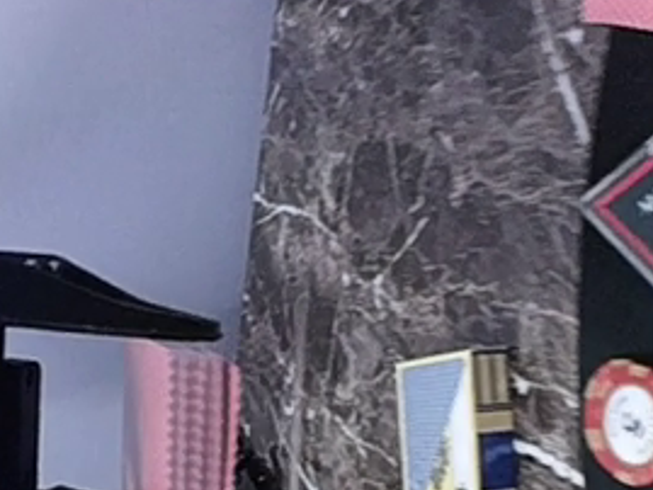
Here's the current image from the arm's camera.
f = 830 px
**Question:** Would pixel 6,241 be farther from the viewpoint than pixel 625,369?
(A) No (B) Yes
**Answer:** (B)

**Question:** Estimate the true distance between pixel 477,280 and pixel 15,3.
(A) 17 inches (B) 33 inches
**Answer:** (A)

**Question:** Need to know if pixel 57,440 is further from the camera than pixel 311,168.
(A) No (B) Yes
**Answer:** (B)

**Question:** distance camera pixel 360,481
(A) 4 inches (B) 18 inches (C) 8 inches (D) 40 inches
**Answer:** (B)

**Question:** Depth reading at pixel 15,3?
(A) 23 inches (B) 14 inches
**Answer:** (A)

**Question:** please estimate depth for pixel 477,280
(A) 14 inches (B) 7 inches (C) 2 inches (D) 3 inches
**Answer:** (A)

